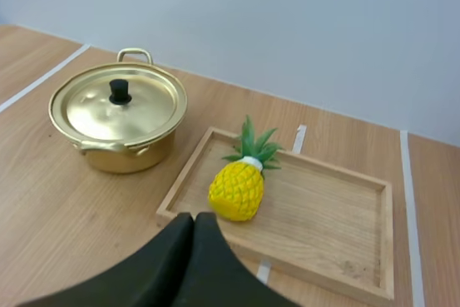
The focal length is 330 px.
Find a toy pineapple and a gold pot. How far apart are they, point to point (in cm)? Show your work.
Toy pineapple: at (236, 189), depth ≈ 34.8 cm
Gold pot: at (120, 111), depth ≈ 40.2 cm
Offset in the image plane ≈ 16.9 cm
Depth offset = 40.2 - 34.8 = 5.4 cm
Total distance = √(offset in the image plane² + depth offset²) = √(16.9² + 5.4²) = 17.7 cm
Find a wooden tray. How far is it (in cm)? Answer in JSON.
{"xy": [322, 226], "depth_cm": 39.0}
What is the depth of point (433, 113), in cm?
50.7
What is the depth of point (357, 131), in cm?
53.3
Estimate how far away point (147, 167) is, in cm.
43.1
